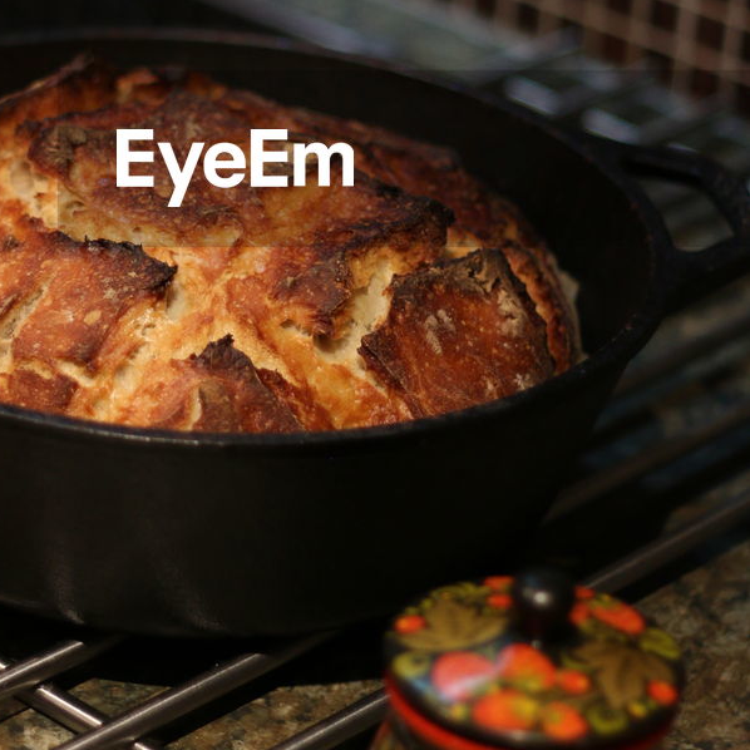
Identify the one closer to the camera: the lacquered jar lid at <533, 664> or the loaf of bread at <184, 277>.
the lacquered jar lid
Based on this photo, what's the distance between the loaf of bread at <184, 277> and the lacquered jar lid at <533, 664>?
~0.191 m
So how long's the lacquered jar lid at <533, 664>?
~0.070 m
